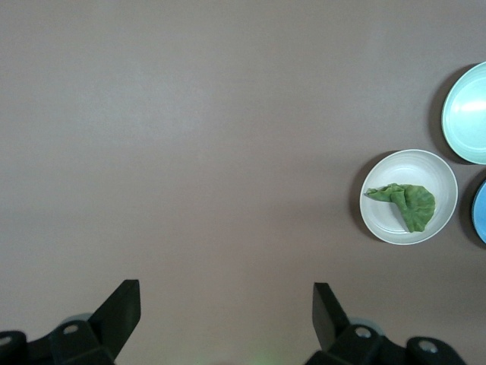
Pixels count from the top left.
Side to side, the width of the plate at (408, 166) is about 19.8 cm.
